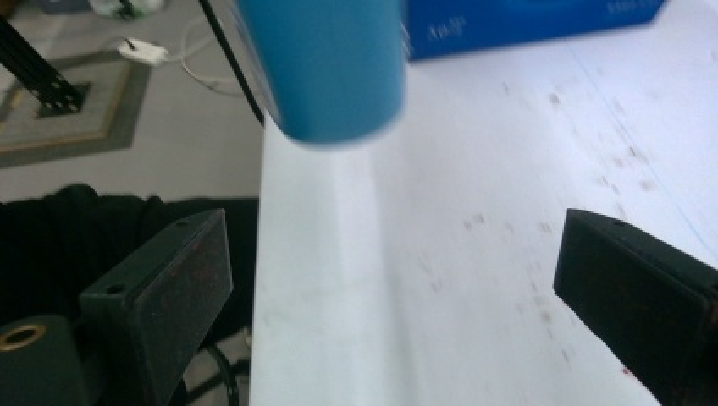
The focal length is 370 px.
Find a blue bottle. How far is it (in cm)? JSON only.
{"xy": [325, 44], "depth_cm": 7.9}
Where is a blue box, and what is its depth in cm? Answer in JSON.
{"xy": [452, 26], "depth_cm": 33.3}
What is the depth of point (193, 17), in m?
1.789
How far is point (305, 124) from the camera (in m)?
0.095
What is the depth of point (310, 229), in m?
0.276
